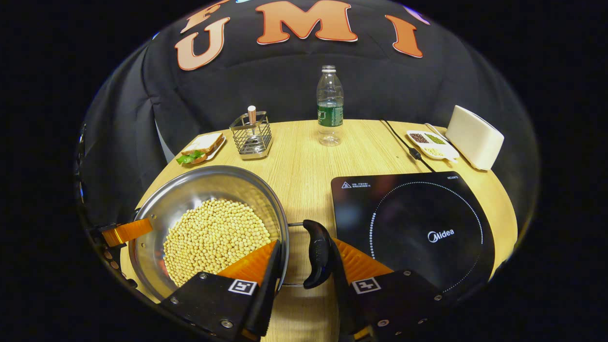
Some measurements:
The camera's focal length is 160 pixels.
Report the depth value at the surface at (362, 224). 165mm
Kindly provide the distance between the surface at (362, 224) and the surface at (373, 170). 180mm
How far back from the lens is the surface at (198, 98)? 494mm
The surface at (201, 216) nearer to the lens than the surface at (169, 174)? yes
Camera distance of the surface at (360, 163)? 330mm
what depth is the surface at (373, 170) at 308mm
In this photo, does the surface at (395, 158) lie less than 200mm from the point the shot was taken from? no
